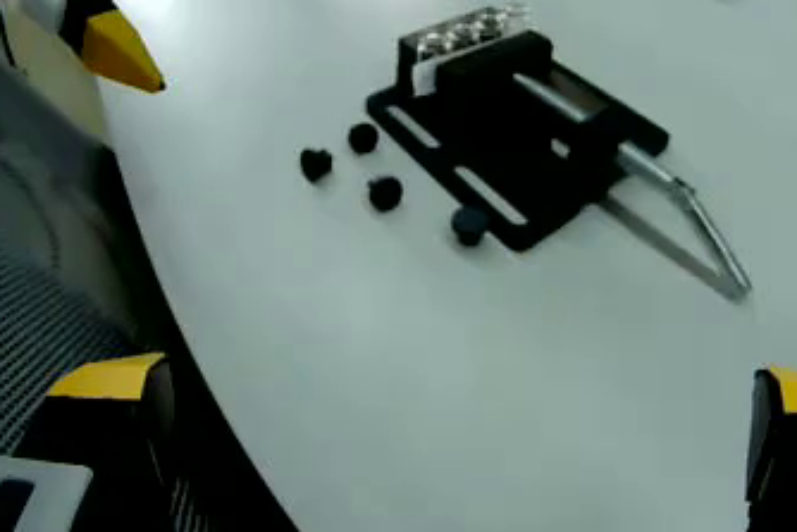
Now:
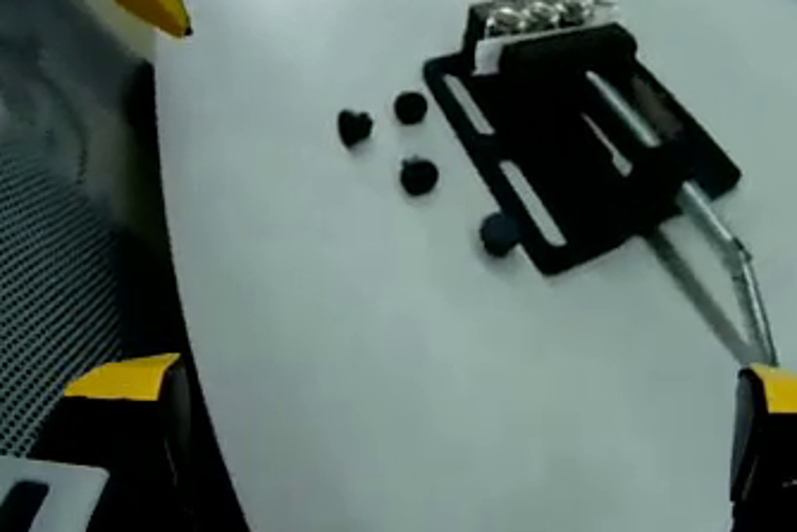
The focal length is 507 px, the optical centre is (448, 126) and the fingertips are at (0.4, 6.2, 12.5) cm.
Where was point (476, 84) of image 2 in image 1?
[416, 107]
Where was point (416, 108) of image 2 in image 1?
[368, 137]
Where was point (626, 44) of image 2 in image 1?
[542, 45]
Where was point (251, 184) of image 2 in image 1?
[231, 231]
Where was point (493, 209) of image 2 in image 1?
[457, 207]
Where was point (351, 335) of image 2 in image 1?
[355, 340]
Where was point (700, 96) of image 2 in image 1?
[618, 81]
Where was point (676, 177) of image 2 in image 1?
[611, 145]
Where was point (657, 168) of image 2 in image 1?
[592, 145]
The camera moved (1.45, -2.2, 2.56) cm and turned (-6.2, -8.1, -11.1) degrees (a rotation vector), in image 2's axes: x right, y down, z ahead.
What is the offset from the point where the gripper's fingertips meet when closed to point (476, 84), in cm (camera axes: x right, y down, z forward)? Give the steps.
Match in image 1: (416, 107)
Lens distortion: small
Corrected for the turn = (416, 107) rotated by (6.2, 8.1, 11.1) degrees = (497, 53)
Parallax in y = 53 - 84 = -31 px
Pixels from centre = 53 - 126 = -73 px
Depth = (focal length · move down - pixels from centre · move ahead) / parallax = (507 · (-2.2) - (-73) · 2.56) / (-31) = (-1115.4 - (-186.88)) / (-31) = -928.52 / (-31) = 30.0 cm
Right of the camera = (x - centre x) · depth / focal length = (476 - 448) · 30.0 / 507 = 1.7 cm
Down from the camera = (y - centre y) · depth / focal length = (84 - 126) · 30.0 / 507 = -2.5 cm
From the fingertips = (right, down, depth) - fingertips = (1.7, -2.5, 30.0) - (0.4, 6.2, 12.5) = (1.3, -8.7, 17.5) cm
Between the fingers? no
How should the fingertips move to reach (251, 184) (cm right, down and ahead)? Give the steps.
Match in image 1: (231, 231)
Lens distortion: too large to triangulate
Estimated depth ≈ 24.3 cm
Right of the camera ≈ -10.0 cm
Down from the camera ≈ 2.9 cm
From the fingertips = (right, down, depth) - fingertips = (-10.0, 2.9, 24.3) - (0.4, 6.2, 12.5) = (-10.4, -3.3, 11.8) cm
Between the fingers? no
